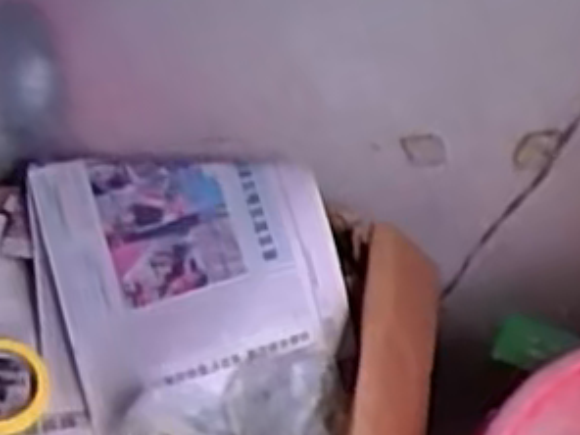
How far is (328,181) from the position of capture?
1.347 meters

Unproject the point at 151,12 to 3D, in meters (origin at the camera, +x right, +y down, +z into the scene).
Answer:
(-0.128, -0.190, 1.177)

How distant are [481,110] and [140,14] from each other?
35.1cm

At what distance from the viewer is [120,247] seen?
4.079ft

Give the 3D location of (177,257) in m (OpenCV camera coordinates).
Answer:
(-0.110, 0.039, 1.234)

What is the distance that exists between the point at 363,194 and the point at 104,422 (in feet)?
1.221

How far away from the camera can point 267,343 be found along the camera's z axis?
122.2 centimetres

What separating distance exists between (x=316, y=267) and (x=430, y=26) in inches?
10.15

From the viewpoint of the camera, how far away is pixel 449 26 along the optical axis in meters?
1.188

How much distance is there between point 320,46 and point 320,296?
24.6cm

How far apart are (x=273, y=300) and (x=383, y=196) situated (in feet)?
0.653

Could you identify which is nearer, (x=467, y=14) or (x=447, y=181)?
(x=467, y=14)

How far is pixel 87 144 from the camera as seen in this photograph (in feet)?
4.327

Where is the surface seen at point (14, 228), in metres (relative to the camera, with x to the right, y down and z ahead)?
(-0.282, 0.011, 1.290)

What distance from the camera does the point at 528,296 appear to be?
1.416m

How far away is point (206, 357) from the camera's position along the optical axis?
1.214 m

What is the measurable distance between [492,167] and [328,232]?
0.197 m

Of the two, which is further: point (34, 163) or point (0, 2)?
point (34, 163)

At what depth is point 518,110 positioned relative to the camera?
1266 mm

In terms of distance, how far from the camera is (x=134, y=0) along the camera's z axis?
3.812ft
